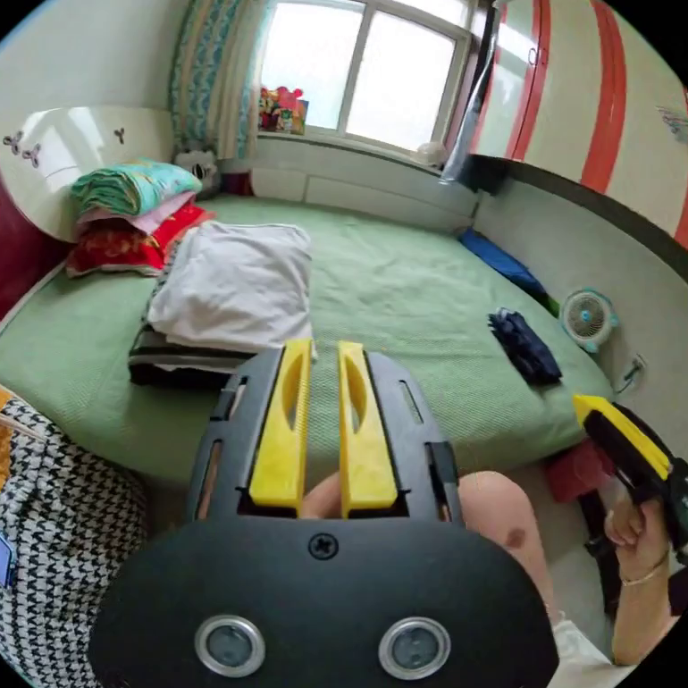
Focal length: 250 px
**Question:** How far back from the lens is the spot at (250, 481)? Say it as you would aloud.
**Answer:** Six centimetres

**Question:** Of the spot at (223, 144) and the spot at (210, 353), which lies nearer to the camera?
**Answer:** The spot at (210, 353)

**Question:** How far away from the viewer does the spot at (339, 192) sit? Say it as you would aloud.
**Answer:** One hundred forty-four centimetres

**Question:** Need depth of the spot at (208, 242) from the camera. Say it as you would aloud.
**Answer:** Forty centimetres

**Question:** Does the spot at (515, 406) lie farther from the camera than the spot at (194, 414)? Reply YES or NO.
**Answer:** YES

